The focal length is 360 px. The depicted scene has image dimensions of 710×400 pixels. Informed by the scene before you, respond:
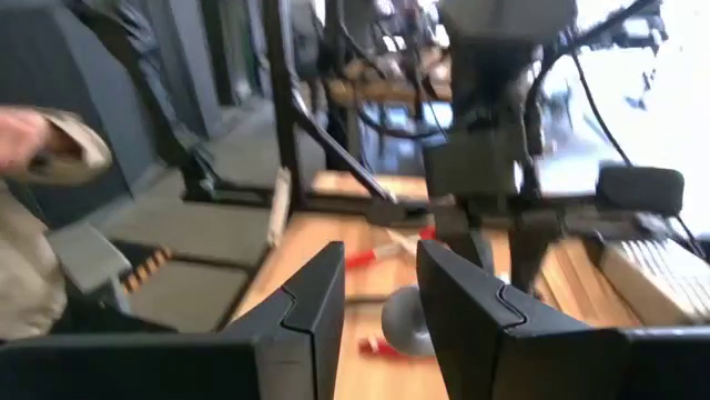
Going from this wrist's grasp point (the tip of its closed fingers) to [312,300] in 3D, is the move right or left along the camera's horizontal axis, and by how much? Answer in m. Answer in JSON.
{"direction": "left", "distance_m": 0.018}

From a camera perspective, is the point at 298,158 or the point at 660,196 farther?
the point at 298,158

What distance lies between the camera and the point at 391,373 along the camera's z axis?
462mm

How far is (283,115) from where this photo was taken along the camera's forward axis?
0.666 metres

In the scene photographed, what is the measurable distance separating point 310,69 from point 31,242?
1.445m

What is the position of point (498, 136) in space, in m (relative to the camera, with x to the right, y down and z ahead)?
(0.088, -0.037, 0.219)

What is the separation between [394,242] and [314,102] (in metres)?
1.321

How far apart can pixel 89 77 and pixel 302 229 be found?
232.8 centimetres

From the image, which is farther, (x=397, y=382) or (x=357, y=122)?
(x=357, y=122)

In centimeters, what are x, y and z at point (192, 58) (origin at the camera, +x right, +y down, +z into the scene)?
(-142.0, -121.7, 316.4)

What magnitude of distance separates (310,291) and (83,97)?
9.157 ft

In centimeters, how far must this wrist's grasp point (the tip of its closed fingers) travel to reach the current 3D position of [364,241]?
59.3

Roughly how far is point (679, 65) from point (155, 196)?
470.3 centimetres

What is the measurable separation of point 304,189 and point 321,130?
15.1 centimetres

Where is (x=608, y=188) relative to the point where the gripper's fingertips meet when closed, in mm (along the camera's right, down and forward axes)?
(124, -23, 79)

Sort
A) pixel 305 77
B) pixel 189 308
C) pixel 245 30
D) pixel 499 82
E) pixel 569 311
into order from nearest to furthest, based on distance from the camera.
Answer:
pixel 499 82 < pixel 569 311 < pixel 189 308 < pixel 305 77 < pixel 245 30

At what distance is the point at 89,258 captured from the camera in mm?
761

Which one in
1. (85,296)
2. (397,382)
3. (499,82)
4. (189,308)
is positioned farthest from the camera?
(189,308)

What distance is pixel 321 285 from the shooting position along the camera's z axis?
7.5cm

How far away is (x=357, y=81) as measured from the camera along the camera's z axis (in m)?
1.735

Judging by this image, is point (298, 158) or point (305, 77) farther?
point (305, 77)

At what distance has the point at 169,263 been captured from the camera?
1.912 meters

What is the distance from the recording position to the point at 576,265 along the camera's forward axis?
0.624 meters

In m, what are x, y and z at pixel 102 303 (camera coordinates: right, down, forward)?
(-0.596, 0.255, 0.849)

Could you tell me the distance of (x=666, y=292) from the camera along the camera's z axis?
1.571 feet

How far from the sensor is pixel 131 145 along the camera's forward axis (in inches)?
103.35

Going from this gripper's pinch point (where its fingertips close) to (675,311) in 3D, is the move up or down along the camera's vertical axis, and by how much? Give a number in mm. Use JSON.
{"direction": "down", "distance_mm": 129}
